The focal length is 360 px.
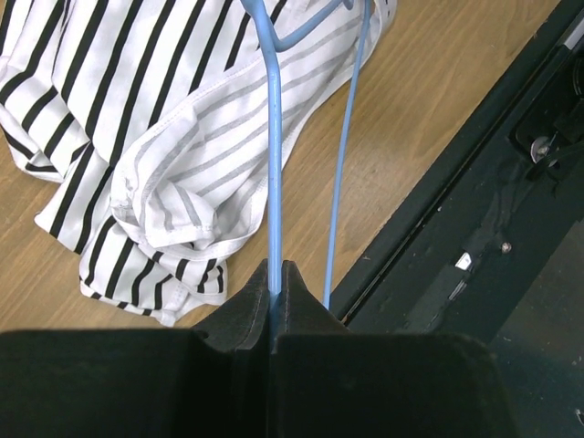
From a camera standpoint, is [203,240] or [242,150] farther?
[242,150]

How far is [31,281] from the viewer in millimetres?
275

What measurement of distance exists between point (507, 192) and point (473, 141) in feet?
0.19

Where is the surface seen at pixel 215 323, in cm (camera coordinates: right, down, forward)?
(-1.8, 2.3, 8.2)

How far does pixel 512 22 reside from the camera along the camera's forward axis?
337mm

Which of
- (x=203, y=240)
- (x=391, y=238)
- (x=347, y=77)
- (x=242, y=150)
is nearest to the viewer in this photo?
(x=203, y=240)

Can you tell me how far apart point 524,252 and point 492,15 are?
0.23 m

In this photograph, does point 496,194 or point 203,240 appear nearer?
point 203,240

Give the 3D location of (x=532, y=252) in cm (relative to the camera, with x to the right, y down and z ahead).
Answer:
(23.2, 2.8, 34.4)

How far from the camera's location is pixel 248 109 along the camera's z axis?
271mm

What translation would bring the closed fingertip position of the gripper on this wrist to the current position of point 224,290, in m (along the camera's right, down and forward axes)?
(-0.049, 0.034, 0.130)

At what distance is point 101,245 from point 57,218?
0.106ft

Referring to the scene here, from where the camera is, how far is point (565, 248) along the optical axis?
350 mm

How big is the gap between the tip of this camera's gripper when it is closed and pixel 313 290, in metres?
0.17

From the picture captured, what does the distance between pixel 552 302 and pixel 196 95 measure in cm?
37.9

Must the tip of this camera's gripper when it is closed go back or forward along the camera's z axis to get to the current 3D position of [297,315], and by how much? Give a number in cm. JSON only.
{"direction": "back", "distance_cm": 6.2}

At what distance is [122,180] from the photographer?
0.766 ft

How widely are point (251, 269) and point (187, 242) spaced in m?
0.09

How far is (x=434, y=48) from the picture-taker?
1.064 feet

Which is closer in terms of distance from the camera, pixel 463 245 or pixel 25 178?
pixel 25 178

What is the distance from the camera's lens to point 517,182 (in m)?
0.34

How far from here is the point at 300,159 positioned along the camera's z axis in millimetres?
307

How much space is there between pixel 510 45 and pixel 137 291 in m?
0.40

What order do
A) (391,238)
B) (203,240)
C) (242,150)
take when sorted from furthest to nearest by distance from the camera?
(391,238) > (242,150) > (203,240)

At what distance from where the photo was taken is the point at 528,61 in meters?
0.34

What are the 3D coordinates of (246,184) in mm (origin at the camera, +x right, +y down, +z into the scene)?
(-35, -29, 267)

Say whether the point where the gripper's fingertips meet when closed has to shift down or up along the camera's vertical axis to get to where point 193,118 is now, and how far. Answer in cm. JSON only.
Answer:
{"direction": "up", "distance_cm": 9.1}
